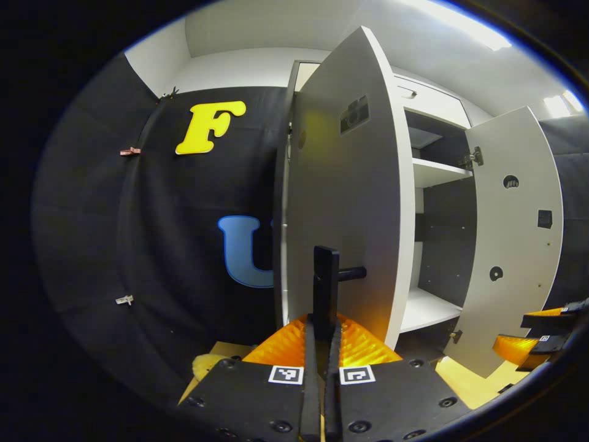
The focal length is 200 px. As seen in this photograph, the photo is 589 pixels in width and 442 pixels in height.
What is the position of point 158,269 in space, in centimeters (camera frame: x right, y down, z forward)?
(-46.7, 17.7, 53.0)

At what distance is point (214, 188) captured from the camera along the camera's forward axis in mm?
547

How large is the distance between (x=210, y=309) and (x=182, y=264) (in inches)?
7.03

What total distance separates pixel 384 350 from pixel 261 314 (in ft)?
1.84

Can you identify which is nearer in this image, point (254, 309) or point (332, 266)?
point (332, 266)

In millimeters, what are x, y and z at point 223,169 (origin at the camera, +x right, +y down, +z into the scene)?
(-218, -174, 551)

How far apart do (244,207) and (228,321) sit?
1.352 feet

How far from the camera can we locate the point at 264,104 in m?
0.56

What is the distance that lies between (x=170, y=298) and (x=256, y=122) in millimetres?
719

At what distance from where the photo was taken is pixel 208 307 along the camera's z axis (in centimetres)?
52.7

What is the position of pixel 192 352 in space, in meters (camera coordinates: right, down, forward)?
(-0.407, 0.541, 0.503)

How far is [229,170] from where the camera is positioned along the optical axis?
552mm

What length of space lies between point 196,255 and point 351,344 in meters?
0.56

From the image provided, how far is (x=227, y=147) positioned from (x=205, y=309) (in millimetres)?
577

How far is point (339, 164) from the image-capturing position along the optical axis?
0.14m

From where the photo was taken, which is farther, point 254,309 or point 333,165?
point 254,309

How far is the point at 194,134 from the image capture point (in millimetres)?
540

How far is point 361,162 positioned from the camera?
113 mm

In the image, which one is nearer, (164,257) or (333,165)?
(333,165)

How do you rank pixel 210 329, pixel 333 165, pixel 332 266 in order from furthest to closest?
pixel 210 329
pixel 333 165
pixel 332 266

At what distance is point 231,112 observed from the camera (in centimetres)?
55.4

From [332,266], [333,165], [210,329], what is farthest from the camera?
[210,329]

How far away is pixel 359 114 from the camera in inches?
4.29
